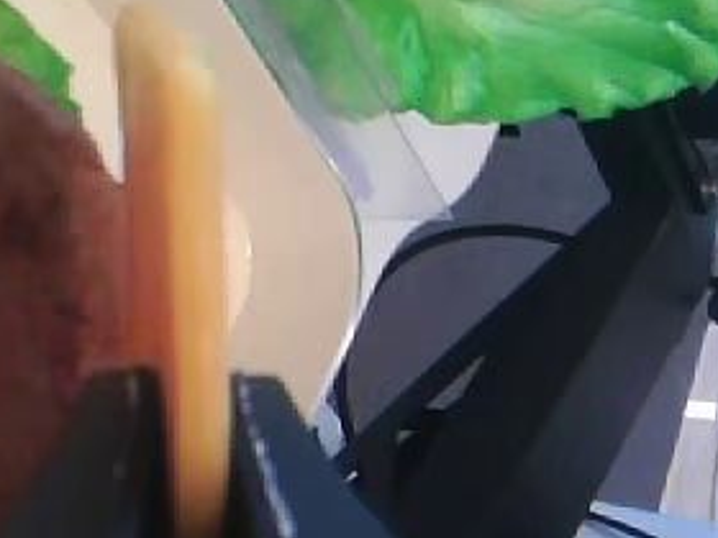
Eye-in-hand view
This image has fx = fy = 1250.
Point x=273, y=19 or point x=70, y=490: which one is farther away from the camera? point x=273, y=19
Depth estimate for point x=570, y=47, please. approximately 29.5 centimetres
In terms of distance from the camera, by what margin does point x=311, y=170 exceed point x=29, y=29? approximately 7.6 centimetres
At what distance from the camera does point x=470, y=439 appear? approximately 49.4 centimetres
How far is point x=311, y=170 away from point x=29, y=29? approximately 8.9 centimetres
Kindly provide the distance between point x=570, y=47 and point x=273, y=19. approximately 7.1 centimetres
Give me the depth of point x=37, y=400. approximately 18.0 centimetres
